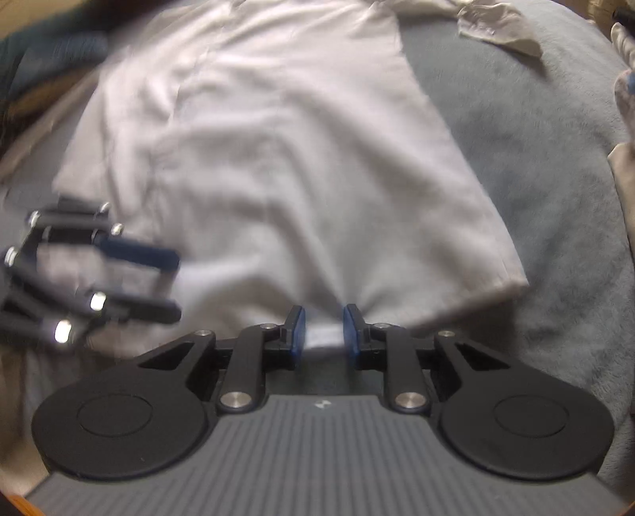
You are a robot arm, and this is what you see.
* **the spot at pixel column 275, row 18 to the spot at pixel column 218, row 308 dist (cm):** 31.4
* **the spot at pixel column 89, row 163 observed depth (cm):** 21.1
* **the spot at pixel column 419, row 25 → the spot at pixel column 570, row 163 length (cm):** 19.9
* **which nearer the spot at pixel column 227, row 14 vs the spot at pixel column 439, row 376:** spot at pixel column 439, row 376
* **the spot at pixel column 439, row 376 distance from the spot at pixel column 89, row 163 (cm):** 31.7
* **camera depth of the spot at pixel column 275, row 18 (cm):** 25.7
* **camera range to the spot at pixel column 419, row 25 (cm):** 22.1
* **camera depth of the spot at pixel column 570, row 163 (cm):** 14.0
